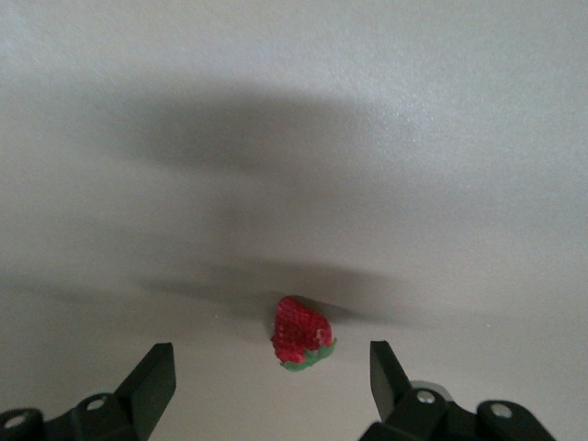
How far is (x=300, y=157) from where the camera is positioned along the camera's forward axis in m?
0.171

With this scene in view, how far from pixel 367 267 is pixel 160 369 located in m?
0.107

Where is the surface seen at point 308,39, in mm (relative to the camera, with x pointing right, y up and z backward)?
(5, 80, -155)

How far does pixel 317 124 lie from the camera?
0.166 meters

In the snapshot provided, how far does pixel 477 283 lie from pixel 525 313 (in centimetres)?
3.3

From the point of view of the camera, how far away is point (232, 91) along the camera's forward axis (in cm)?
16.4

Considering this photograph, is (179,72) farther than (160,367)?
Yes

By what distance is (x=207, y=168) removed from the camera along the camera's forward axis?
0.175 meters

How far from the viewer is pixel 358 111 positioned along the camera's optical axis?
16.3cm

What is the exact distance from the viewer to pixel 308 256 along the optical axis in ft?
0.608

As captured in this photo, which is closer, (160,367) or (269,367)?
(160,367)

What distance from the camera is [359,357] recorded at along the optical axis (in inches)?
7.95

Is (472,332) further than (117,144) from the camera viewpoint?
Yes

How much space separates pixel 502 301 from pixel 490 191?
0.202 feet

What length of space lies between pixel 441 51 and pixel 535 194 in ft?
0.267

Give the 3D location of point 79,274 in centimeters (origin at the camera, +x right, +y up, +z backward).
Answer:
(-12.0, -2.9, -19.5)

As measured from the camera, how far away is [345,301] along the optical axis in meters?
0.192
